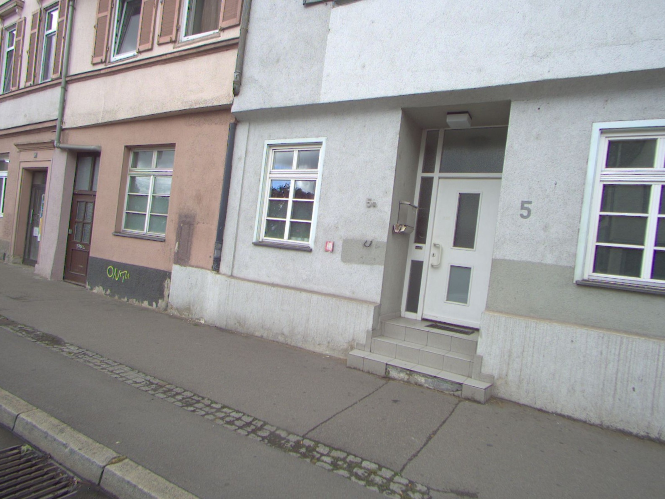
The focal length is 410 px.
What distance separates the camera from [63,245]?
9.64 m

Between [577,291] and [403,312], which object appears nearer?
[577,291]

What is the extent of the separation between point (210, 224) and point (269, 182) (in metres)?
1.32

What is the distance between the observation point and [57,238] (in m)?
9.52

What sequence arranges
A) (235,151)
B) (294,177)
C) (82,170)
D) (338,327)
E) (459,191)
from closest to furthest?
(338,327) < (459,191) < (294,177) < (235,151) < (82,170)

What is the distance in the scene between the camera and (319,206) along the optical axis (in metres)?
6.27

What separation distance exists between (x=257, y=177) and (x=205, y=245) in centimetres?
151

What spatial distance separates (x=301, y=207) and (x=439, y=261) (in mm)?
2367

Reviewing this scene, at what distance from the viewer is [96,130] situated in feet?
29.6

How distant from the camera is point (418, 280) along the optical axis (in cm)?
735

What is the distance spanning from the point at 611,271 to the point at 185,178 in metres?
6.71

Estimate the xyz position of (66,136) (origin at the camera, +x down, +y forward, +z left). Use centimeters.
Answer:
(-259, 959, 634)

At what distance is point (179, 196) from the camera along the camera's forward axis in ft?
25.1

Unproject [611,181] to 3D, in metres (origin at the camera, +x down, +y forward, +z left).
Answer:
(-0.71, 4.59, -3.01)

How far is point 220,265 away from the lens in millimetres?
7086

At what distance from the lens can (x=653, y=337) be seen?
419cm

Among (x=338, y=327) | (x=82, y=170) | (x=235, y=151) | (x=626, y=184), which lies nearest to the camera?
(x=626, y=184)

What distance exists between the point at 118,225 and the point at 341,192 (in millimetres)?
5339

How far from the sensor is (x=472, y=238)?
286 inches

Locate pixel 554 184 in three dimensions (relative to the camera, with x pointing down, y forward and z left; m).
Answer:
(-0.70, 4.75, -2.50)

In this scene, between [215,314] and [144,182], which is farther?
[144,182]

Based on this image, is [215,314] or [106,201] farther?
[106,201]

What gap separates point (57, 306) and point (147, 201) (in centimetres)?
257
